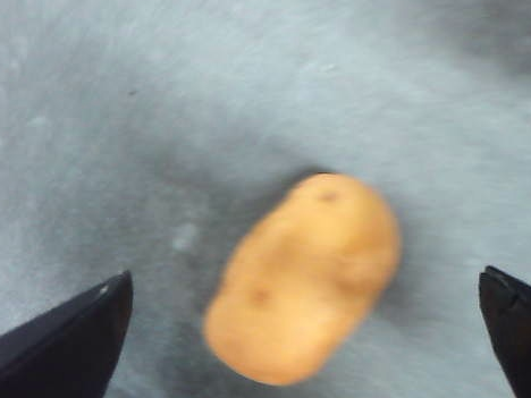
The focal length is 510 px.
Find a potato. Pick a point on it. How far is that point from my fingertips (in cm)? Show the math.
Where the fingertips would meet: pixel (307, 286), depth ~ 13.3 cm
Potato: pixel (315, 263), depth ~ 20.5 cm
Forward = object depth - fingertip depth = 20.5 - 13.3 = 7.2 cm
Right of the fingertips ~ 0.3 cm
Down from the fingertips ~ 0.5 cm
Straight-line distance = sqrt(forward**2 + right**2 + down**2) = sqrt(7.2**2 + 0.3**2 + 0.5**2) = 7.2 cm
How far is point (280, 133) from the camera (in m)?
0.28
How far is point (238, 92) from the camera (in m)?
0.29
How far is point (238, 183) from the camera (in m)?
0.28
